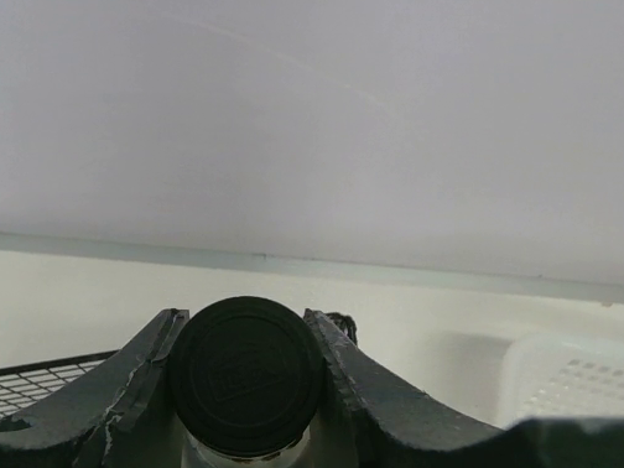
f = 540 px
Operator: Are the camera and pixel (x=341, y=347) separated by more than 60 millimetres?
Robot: Yes.
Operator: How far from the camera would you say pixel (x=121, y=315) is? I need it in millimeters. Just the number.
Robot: 480
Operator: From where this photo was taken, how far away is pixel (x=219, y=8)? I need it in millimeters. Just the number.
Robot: 276
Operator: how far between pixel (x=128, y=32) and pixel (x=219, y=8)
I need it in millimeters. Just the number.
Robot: 56
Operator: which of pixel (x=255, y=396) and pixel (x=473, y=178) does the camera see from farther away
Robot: pixel (x=473, y=178)
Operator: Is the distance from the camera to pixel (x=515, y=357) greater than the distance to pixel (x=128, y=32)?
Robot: Yes.
